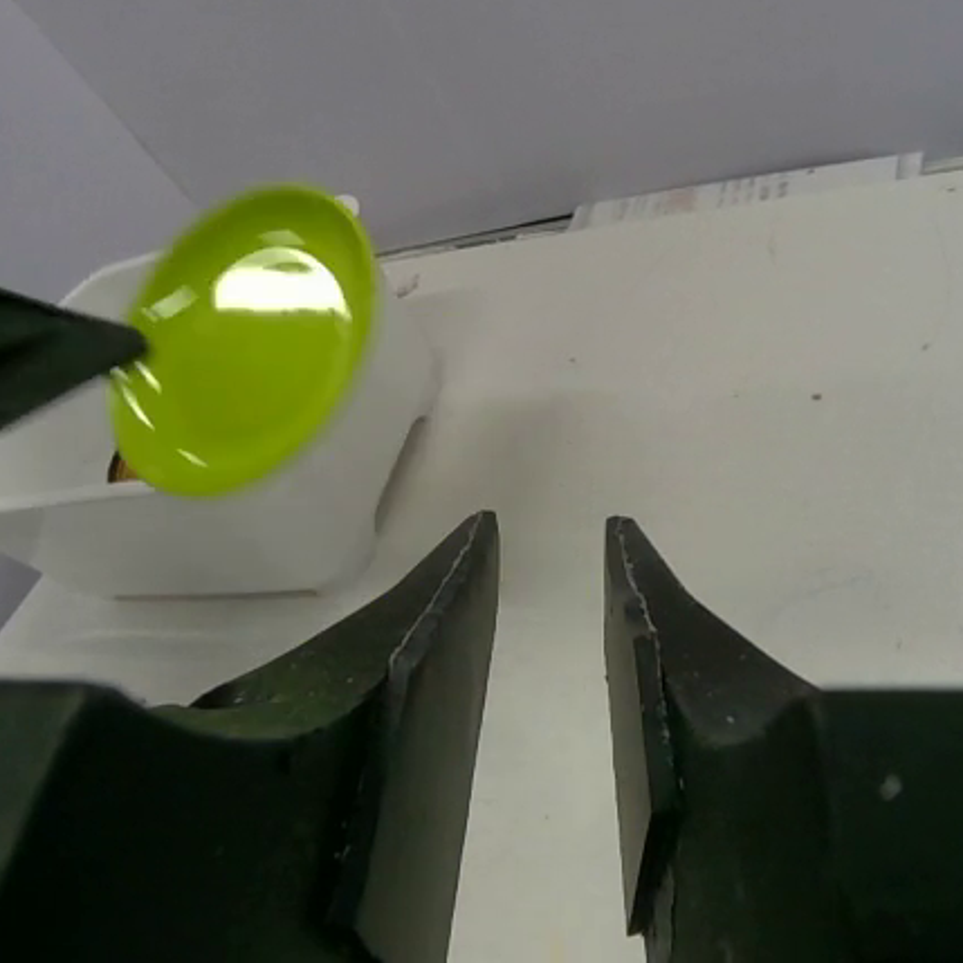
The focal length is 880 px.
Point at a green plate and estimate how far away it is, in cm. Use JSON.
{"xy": [254, 313], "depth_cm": 41.7}
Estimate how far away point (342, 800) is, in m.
0.062
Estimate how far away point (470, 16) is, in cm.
73.0
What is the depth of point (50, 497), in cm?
54.6
